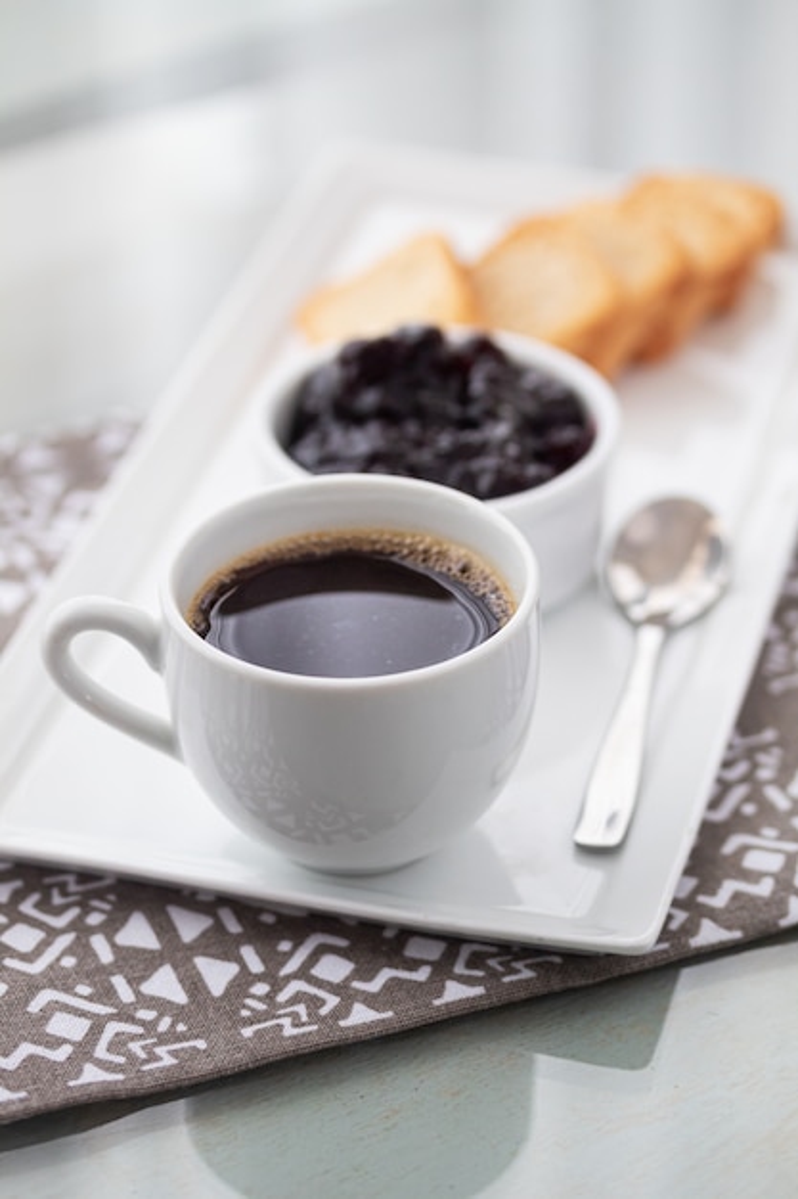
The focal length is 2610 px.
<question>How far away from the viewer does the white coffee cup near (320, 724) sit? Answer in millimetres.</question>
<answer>The white coffee cup near (320, 724) sits about 420 millimetres away.</answer>
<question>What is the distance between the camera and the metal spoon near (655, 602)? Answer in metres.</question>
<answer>The camera is 0.514 metres from the metal spoon near (655, 602).</answer>
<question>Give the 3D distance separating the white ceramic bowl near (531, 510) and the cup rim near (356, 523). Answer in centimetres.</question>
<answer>Looks like 5.0 centimetres.</answer>
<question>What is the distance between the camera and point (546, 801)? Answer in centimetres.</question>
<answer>I'd estimate 46.9 centimetres.</answer>
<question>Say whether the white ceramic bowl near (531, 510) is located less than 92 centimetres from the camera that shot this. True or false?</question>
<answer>True</answer>
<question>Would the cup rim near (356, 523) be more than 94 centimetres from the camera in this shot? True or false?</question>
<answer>False</answer>
